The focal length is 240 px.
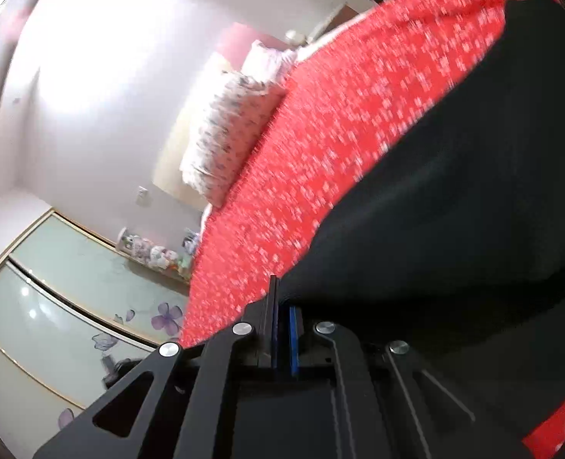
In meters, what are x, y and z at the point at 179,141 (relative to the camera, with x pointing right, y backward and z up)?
(-0.812, -1.642, 0.685)

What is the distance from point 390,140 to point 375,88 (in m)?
0.125

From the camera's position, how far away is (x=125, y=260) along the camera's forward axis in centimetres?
211.8

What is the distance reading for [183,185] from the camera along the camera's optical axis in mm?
1807

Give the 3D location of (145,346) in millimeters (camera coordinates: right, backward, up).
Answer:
(-1160, -1580, -1002)

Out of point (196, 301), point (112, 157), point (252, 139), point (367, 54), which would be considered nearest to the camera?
point (367, 54)

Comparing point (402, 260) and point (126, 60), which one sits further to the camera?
point (126, 60)

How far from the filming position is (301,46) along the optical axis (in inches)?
52.39

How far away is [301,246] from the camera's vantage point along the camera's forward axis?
0.296 meters

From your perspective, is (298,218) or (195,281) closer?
(298,218)

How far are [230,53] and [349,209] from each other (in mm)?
1803

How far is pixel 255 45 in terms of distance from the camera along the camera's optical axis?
1.291 metres

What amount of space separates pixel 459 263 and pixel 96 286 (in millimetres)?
2456

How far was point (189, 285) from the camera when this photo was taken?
7.705 ft

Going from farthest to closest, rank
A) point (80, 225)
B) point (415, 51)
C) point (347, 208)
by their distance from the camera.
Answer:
1. point (80, 225)
2. point (415, 51)
3. point (347, 208)

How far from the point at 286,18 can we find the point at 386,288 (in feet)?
6.613

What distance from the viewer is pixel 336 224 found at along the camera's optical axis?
0.147m

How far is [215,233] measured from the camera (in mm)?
1090

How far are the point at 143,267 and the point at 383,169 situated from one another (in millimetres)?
2632

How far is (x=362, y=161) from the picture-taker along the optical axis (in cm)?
24.3

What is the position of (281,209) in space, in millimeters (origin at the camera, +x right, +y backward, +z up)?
(-2, -411, 35)

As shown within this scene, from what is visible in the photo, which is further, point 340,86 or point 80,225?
point 80,225

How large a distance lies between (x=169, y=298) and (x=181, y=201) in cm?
100.5
